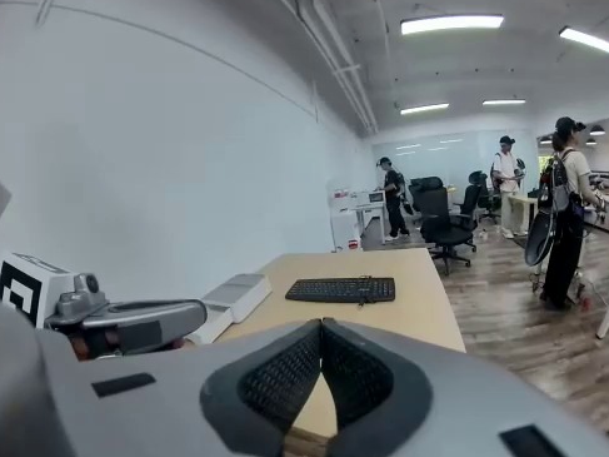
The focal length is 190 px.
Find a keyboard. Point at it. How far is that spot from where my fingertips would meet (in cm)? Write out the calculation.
Where the fingertips would meet: at (313, 314), depth ≈ 10.7 cm
Keyboard: at (342, 292), depth ≈ 70.1 cm
Ahead = object depth - fingertip depth = 70.1 - 10.7 = 59.4 cm
Right of the fingertips ≈ 7.0 cm
Down from the fingertips ≈ 20.2 cm
Total distance = √(ahead² + right² + down²) = √(59.4² + 7.0² + 20.2²) = 63.1 cm
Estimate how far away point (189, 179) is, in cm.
75.1
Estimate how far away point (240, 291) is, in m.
0.692
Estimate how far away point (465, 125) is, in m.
3.859
